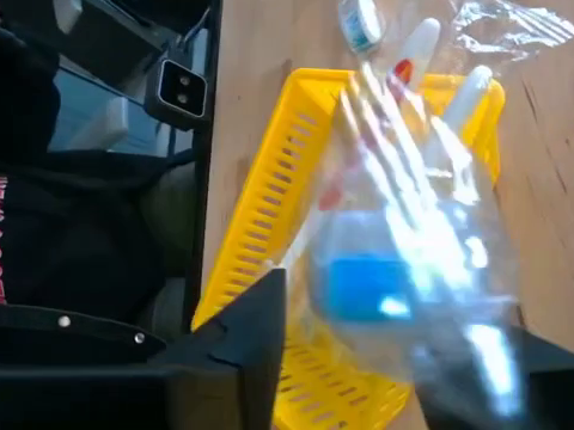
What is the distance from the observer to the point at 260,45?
32.9cm

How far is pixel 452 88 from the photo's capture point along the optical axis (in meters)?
0.134

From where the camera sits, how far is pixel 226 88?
1.146ft

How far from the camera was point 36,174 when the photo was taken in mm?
629

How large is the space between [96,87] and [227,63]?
74.16 inches

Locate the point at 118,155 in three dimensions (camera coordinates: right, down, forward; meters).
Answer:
(-0.311, -0.110, 0.732)

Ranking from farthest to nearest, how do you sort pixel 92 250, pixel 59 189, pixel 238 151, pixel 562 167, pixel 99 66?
pixel 99 66 → pixel 59 189 → pixel 92 250 → pixel 238 151 → pixel 562 167

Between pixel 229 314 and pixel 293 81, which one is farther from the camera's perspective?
pixel 293 81

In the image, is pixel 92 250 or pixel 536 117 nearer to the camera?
pixel 536 117

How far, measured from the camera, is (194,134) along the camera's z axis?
360 millimetres

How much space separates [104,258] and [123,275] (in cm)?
3.7

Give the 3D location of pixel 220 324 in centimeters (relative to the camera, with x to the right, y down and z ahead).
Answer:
(-1.2, 2.0, 7.0)

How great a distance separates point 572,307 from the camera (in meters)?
0.141

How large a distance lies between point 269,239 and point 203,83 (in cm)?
19.6

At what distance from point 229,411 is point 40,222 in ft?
2.067

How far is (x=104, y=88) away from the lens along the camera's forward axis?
1975mm

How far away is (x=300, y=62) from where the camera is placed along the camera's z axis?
0.288m
